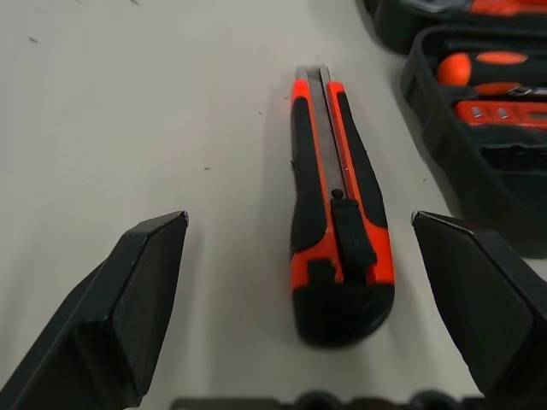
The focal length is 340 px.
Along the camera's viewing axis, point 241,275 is 4.9in out.
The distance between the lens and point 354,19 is 9.6in.
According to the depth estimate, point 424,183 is 6.2in from the camera.
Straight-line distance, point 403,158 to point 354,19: 5.4in.
